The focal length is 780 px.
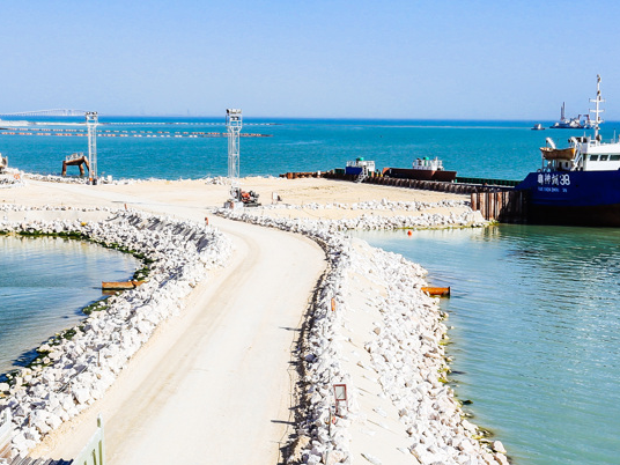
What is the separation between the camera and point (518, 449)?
76.4ft

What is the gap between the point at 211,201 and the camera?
7010 cm

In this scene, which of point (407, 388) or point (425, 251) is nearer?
point (407, 388)

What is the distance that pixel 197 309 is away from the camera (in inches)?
1213

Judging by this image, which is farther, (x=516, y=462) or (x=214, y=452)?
(x=516, y=462)

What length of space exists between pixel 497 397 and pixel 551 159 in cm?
5325

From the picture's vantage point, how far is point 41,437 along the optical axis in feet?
58.2

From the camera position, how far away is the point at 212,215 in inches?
2328

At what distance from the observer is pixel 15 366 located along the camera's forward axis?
2734 centimetres

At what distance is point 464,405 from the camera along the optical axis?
2666cm

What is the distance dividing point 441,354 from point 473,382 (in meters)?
2.95

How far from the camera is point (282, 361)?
2481 cm

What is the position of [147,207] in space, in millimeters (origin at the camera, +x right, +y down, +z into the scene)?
(-13502, -2043, 63753)

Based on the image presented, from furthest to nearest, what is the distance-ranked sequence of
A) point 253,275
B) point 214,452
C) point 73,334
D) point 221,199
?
point 221,199 > point 253,275 > point 73,334 > point 214,452

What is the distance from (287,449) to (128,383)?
6132 millimetres

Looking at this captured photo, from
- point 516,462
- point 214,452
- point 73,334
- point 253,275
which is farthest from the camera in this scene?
point 253,275

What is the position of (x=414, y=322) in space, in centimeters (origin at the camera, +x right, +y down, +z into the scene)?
(447, 397, 3485)

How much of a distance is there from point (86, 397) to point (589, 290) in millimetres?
34620

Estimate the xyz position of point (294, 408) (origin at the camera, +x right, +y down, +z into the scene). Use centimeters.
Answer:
(-44, 475, 2083)

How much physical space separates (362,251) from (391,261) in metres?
2.53

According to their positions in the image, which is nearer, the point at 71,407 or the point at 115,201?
the point at 71,407

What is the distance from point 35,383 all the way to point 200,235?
84.7 feet

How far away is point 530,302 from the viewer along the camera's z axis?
4321cm
